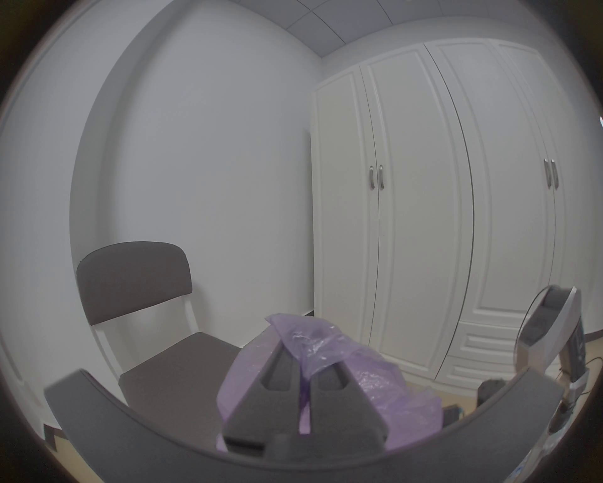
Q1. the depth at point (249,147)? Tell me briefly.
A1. Roughly 86.3 cm from the viewpoint.

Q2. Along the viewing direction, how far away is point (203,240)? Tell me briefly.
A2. 72.3 cm or so.

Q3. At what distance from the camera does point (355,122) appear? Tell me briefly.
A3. 70.5 cm or so.

